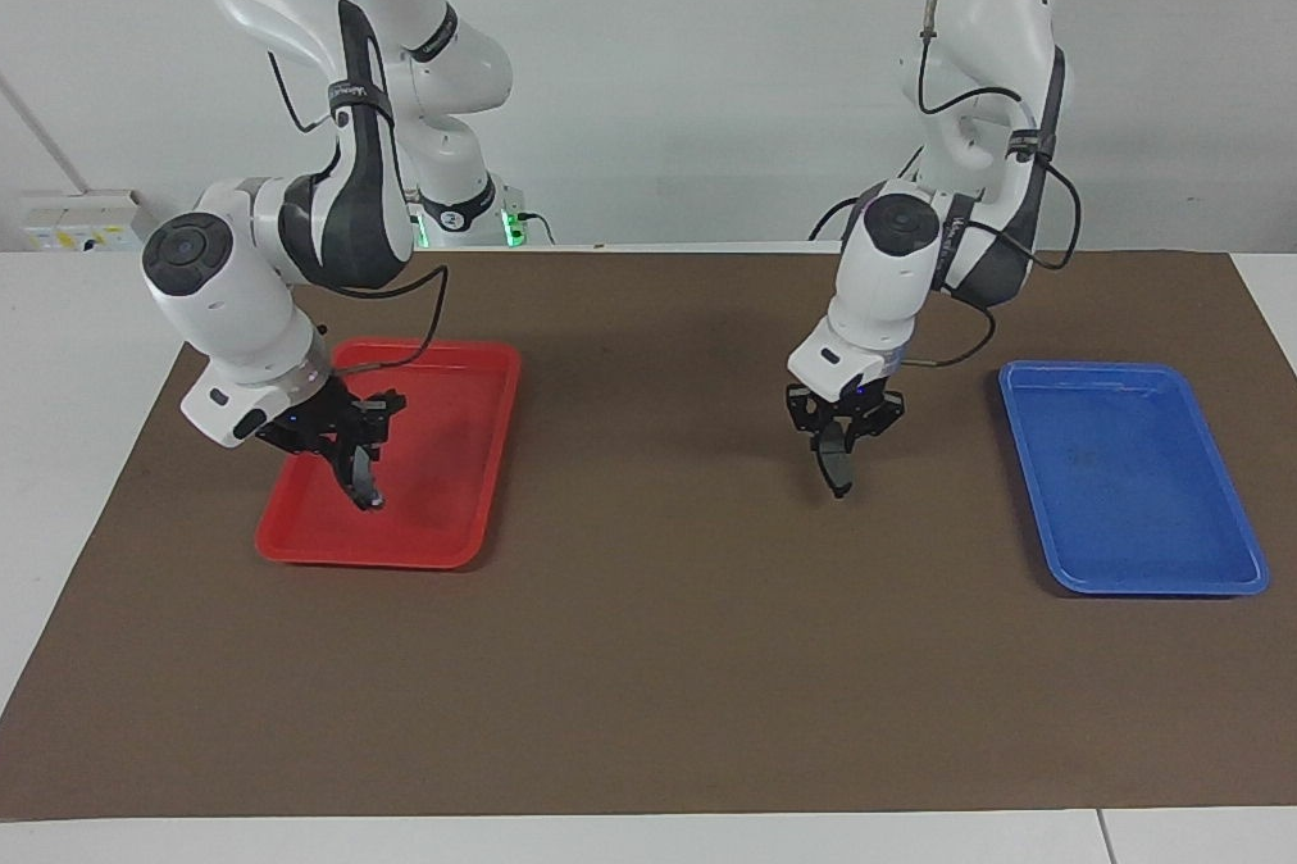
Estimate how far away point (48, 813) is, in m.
0.764
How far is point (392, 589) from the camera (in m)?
0.912
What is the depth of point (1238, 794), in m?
0.804
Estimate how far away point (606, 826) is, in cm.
77.4
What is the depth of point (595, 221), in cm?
199.0
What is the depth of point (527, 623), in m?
0.892
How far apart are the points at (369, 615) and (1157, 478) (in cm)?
98.5
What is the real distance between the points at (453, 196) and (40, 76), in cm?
107.8
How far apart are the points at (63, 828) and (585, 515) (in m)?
0.584
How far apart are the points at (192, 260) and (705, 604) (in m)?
0.604
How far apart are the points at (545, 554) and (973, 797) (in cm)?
53.2
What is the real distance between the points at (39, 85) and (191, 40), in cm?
36.4
